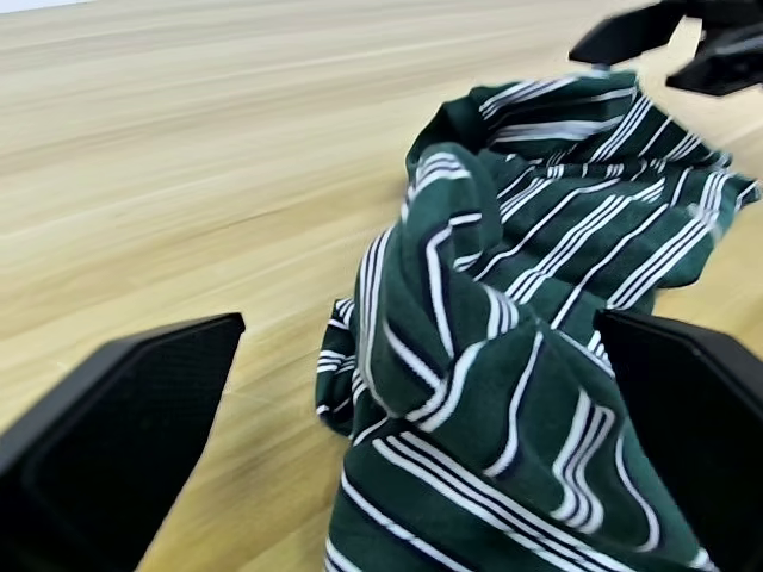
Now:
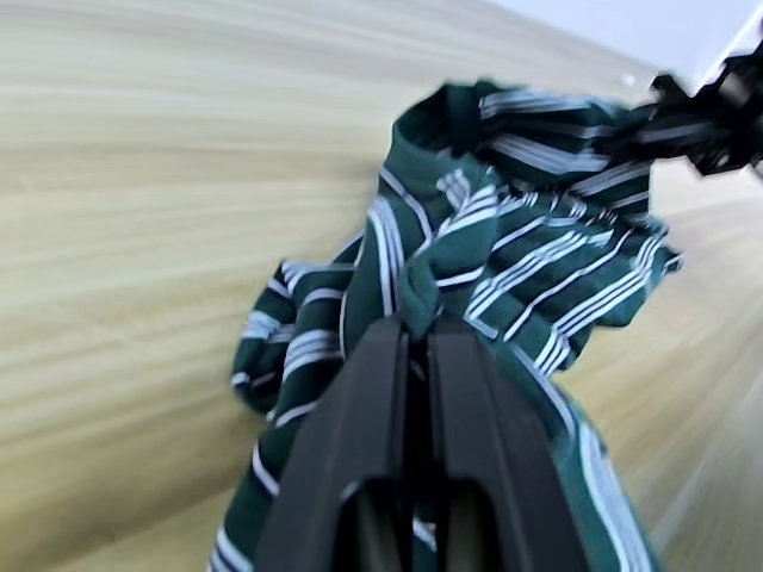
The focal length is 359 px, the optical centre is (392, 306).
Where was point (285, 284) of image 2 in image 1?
[341, 319]
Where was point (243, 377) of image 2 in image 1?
[324, 406]
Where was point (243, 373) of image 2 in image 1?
[323, 403]
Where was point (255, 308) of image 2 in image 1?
[323, 346]
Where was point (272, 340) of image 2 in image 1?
[341, 370]
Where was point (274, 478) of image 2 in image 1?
[364, 494]
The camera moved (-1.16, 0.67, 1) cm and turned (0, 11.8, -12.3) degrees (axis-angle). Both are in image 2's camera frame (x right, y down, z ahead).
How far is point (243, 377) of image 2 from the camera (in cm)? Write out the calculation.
Same point in image 1: (324, 406)
Lens distortion: small
Without the rotation = (324, 406) rotated by (0, -11.8, 12.3) degrees = (222, 387)
Parallax in x = 222 - 243 = -21 px
Pixels from centre = 222 - 392 = -170 px
Depth = (focal length * move right - pixels from centre * move ahead) / parallax = (359 * (-1.16) - (-170) * 1) / (-21) = (-416.44 - (-170)) / (-21) = -246.44 / (-21) = 11.7 cm
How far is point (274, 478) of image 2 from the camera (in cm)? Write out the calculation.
Same point in image 1: (364, 494)
Lens distortion: small
Without the rotation = (364, 494) rotated by (0, -11.8, 12.3) degrees = (246, 485)
Parallax in x = 246 - 274 = -28 px
Pixels from centre = 246 - 392 = -146 px
Depth = (focal length * move right - pixels from centre * move ahead) / parallax = (359 * (-1.16) - (-146) * 1) / (-28) = (-416.44 - (-146)) / (-28) = -270.44 / (-28) = 9.7 cm
